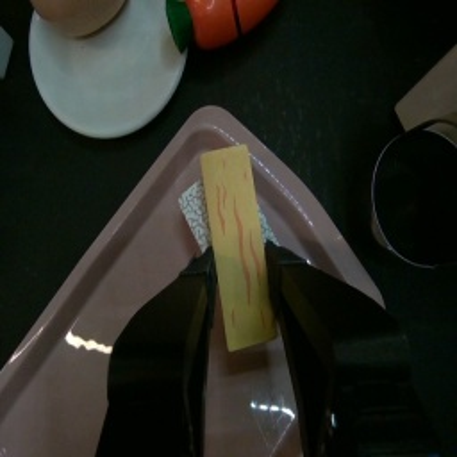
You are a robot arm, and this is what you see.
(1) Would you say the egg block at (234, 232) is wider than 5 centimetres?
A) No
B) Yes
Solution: A
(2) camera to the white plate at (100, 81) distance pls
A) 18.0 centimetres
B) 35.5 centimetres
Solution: A
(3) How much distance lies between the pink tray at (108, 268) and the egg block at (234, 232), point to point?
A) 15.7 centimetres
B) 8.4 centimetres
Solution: B
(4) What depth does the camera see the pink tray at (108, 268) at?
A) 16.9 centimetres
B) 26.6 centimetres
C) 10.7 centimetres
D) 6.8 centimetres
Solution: A
